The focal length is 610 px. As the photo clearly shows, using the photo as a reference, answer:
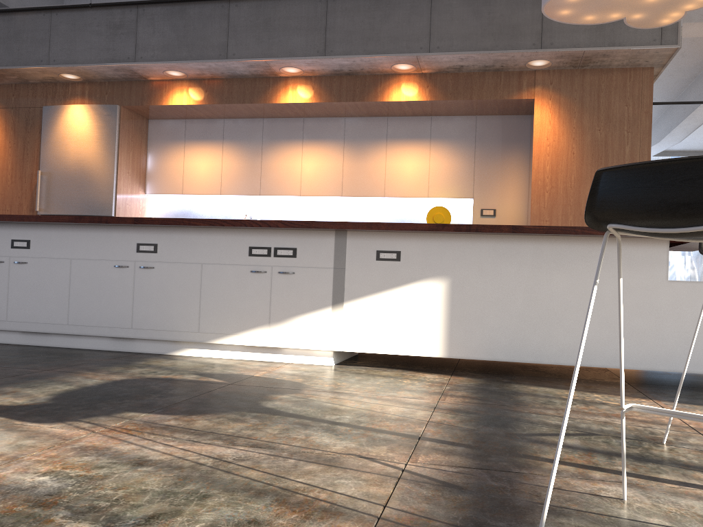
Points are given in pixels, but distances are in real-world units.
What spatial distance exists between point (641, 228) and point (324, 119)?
19.5ft

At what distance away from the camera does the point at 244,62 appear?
6036 millimetres

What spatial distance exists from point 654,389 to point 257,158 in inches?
196

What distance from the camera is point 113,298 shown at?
437 cm

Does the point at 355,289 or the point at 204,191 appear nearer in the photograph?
the point at 355,289

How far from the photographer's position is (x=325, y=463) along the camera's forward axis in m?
1.87

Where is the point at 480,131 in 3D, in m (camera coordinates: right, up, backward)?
(1.11, 1.57, -6.55)

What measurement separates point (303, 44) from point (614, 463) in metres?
5.02

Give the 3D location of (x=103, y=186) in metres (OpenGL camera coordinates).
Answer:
(-3.03, 0.99, -6.72)

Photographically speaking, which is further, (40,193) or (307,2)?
(40,193)

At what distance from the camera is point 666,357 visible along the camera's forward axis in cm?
367

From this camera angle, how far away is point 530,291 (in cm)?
383

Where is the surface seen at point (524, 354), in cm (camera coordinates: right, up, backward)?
(92, -49, -382)

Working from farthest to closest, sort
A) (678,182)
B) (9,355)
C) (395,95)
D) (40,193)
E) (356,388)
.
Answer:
(40,193) → (395,95) → (9,355) → (356,388) → (678,182)

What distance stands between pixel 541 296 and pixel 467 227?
25.0 inches

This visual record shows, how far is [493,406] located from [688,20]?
529 cm

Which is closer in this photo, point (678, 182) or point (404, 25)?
point (678, 182)

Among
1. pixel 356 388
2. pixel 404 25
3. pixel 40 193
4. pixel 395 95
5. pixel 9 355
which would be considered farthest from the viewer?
pixel 40 193

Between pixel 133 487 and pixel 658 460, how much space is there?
165 centimetres

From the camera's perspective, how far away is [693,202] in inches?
47.0

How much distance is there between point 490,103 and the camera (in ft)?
20.1

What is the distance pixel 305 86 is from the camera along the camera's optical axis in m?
6.36

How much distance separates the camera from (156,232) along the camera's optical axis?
4322 mm
